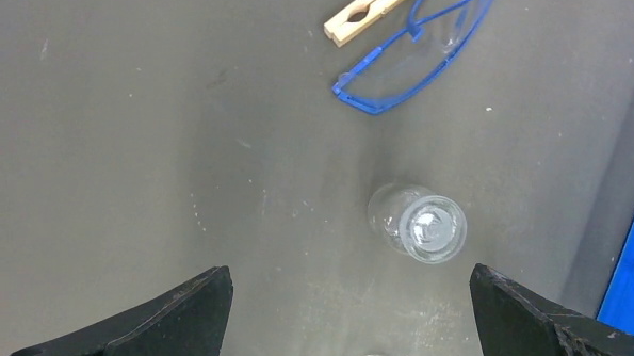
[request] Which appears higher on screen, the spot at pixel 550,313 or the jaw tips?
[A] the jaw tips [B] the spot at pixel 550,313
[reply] [A] the jaw tips
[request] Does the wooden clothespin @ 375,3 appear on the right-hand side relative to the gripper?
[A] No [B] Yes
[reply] [B] Yes
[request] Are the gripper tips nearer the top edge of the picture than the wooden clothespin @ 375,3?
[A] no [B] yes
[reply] [A] no
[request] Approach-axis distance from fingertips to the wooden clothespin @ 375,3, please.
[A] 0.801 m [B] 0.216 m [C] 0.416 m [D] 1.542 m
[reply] [B] 0.216 m
